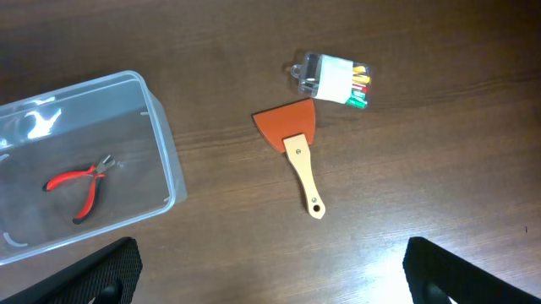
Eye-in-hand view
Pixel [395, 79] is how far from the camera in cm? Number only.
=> 45.6
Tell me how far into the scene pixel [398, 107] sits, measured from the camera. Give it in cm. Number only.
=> 44.8
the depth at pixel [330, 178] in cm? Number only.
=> 43.0
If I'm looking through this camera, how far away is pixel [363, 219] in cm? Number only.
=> 42.2
